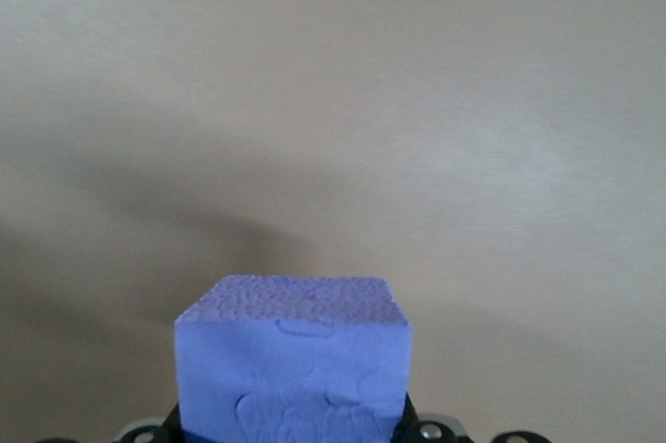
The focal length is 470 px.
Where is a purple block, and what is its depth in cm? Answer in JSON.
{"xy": [294, 364], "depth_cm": 11.3}
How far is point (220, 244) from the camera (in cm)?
27.1
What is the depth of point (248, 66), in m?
0.260
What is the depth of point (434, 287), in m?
0.270
